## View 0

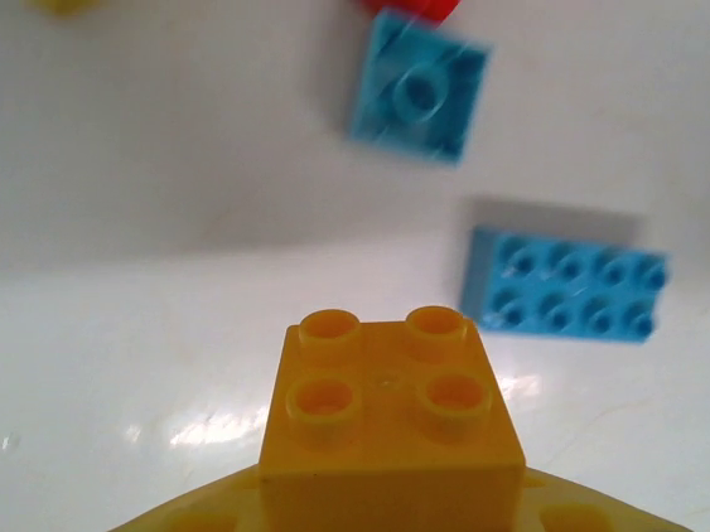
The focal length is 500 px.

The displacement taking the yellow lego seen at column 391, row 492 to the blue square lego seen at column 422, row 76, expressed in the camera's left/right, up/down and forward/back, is 1.0 cm to the right, 8.3 cm up and 7.1 cm forward.
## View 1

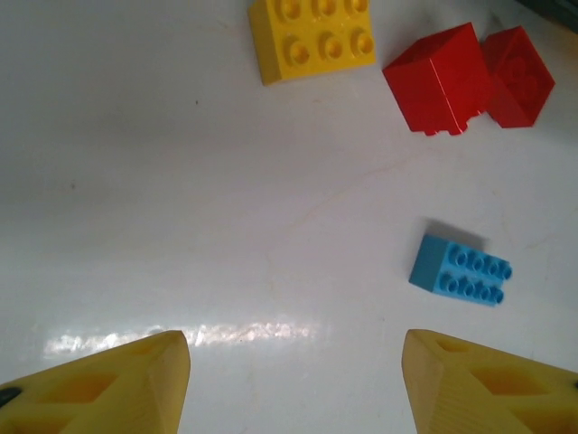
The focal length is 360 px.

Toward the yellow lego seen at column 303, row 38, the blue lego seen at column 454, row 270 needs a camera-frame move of 9.1 cm to the left, 10.2 cm up and 6.6 cm back.
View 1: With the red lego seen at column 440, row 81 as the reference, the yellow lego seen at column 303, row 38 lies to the left in the picture.
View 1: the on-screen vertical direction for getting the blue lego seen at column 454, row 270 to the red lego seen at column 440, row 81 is up
